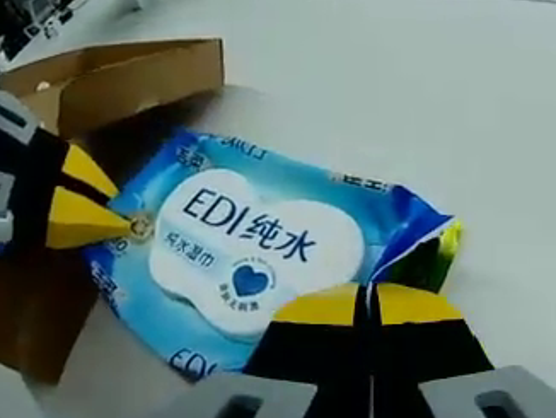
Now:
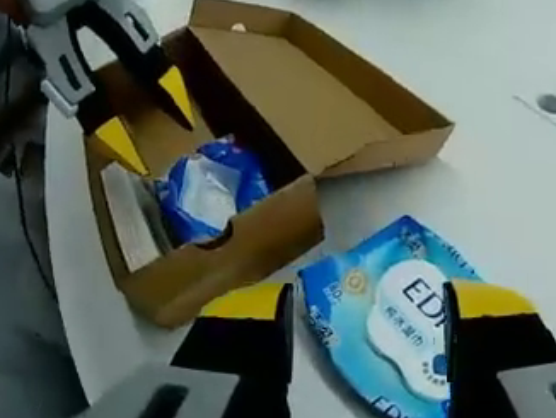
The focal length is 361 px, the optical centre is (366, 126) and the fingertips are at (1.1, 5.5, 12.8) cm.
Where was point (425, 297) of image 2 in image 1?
[210, 206]
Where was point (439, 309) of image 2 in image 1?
[230, 214]
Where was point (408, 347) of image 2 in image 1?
[198, 272]
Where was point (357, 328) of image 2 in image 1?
[145, 275]
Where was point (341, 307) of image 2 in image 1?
[127, 258]
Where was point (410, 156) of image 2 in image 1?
[181, 90]
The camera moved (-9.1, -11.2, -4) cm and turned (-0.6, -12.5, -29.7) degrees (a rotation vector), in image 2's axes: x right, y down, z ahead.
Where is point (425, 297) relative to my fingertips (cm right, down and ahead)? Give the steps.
Match in image 1: (210, 206)
Lens distortion: too large to triangulate
Depth by eye ≈ 22.0 cm
Right of the camera ≈ 4.0 cm
Down from the camera ≈ 11.5 cm
Offset = (right, down, depth) - fingertips = (4.0, 11.5, 22.0) - (1.1, 5.5, 12.8) = (2.9, 6.0, 9.2) cm
Between the fingers? no
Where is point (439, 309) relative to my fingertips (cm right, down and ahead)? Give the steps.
Match in image 1: (230, 214)
Lens distortion: too large to triangulate
Depth by eye ≈ 21.3 cm
Right of the camera ≈ 4.8 cm
Down from the camera ≈ 12.1 cm
Offset = (right, down, depth) - fingertips = (4.8, 12.1, 21.3) - (1.1, 5.5, 12.8) = (3.7, 6.6, 8.5) cm
Between the fingers? no
